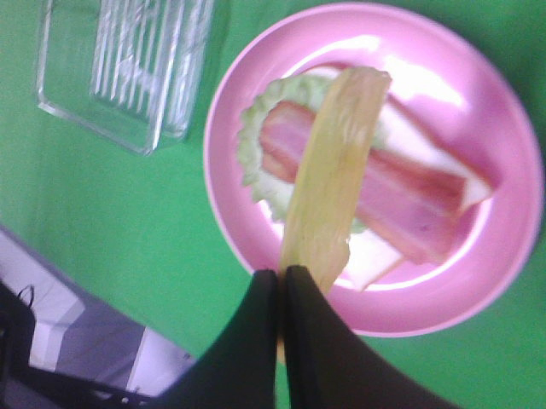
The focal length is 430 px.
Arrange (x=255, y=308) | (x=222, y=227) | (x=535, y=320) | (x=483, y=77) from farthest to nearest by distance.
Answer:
1. (x=222, y=227)
2. (x=535, y=320)
3. (x=483, y=77)
4. (x=255, y=308)

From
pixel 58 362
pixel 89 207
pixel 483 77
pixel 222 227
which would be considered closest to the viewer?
pixel 483 77

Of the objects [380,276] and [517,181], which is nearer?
[517,181]

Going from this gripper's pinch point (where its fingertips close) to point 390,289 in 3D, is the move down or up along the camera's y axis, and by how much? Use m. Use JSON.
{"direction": "down", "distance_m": 0.036}

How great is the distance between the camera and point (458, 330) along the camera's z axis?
27.9 centimetres

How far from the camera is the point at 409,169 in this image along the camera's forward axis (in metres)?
0.251

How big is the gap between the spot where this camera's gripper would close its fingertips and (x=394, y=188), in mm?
152

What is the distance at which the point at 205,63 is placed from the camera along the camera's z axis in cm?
34.0

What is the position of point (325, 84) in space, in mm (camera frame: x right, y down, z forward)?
(34, -67, 274)

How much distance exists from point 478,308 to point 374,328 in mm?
65

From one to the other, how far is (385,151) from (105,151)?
0.905ft

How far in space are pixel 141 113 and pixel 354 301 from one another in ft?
0.791

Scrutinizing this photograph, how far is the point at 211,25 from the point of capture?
0.333 meters

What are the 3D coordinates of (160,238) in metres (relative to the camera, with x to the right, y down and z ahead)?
(-0.104, 0.046, 0.395)

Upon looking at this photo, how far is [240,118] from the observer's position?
0.311m

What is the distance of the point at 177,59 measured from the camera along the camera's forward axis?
1.143 feet

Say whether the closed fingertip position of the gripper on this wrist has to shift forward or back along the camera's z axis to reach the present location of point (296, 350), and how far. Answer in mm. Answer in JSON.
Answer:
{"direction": "back", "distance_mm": 33}

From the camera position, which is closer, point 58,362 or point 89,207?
point 89,207

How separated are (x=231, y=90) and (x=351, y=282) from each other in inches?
6.19

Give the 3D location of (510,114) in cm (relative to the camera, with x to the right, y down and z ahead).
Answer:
(12.3, -3.8, 22.3)

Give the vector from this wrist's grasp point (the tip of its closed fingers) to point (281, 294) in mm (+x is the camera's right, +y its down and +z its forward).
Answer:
(2, -5, -14)

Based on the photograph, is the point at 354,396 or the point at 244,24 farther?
the point at 244,24

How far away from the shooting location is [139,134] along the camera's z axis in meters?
0.386

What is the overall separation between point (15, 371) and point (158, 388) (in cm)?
24.8

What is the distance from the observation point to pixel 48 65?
0.428 meters

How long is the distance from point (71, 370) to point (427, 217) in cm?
97.8

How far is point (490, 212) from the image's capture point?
0.825 feet
